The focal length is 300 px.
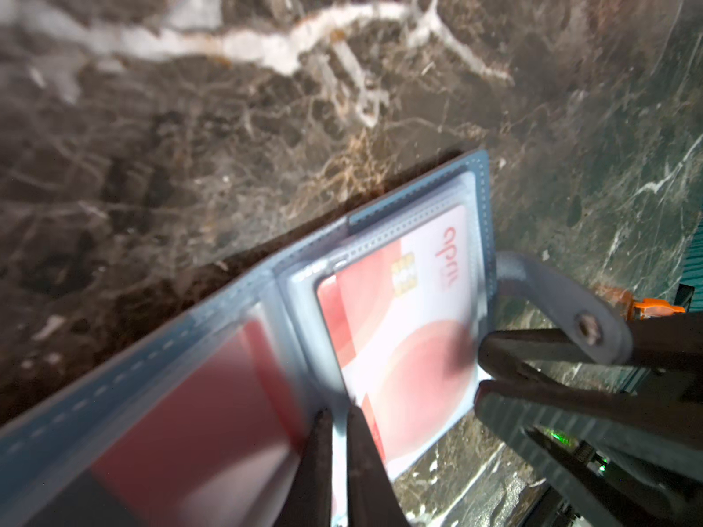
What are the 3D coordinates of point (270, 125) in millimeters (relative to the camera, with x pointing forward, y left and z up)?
(66, 19, 29)

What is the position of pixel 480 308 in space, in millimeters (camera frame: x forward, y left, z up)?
(117, -49, -16)

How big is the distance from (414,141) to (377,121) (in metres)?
0.02

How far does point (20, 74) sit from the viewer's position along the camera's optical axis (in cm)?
4.2

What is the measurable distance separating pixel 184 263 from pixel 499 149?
0.374ft

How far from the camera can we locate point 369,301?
0.277ft

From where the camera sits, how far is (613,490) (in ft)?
0.33

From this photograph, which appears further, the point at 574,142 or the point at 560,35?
the point at 574,142

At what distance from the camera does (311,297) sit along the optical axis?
0.07 metres

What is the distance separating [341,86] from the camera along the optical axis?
0.239 feet

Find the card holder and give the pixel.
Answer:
(106, 392)

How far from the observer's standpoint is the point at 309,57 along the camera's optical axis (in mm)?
67

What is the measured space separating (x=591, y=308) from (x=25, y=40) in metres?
0.15

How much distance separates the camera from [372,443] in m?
0.08

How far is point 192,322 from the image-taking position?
6.2 centimetres

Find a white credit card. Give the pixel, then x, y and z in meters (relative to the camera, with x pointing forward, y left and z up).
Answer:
(403, 347), at (0.097, -0.016, -0.025)

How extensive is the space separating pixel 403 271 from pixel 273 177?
1.75 inches

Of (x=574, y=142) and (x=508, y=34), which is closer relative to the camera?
(x=508, y=34)

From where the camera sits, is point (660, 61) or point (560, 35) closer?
point (560, 35)
